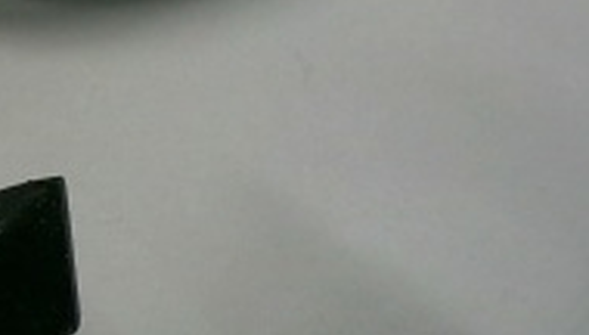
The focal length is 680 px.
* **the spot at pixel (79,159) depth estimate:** 6.1 in
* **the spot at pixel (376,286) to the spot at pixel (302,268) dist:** 0.6 in
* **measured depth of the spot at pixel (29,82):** 6.7 in
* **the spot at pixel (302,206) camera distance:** 5.3 in
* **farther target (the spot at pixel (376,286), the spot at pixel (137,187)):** The spot at pixel (137,187)
